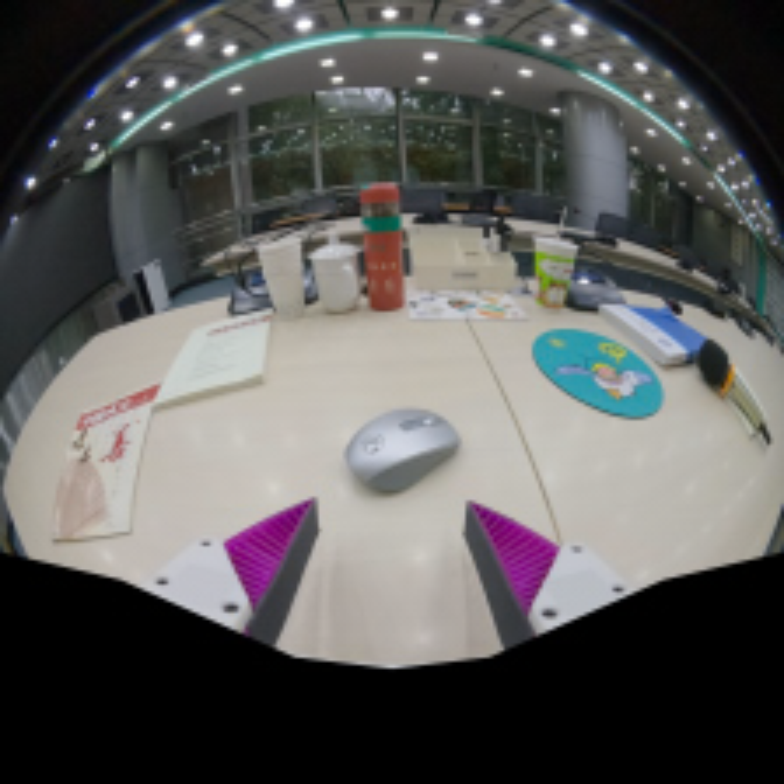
Calling sorted(objects, key=lambda o: o.y) on pixel coordinates with y pointing down, which is last, the cup or the grey mouse? the grey mouse
A robot must reject the incorrect claim about distance to the camera. Which does it reject: the grey mouse is nearer or the cup is nearer? the cup is nearer
Suppose a depth-based mist overlay is applied to the picture. Which of the grey mouse or the cup would be hidden more by the mist? the cup
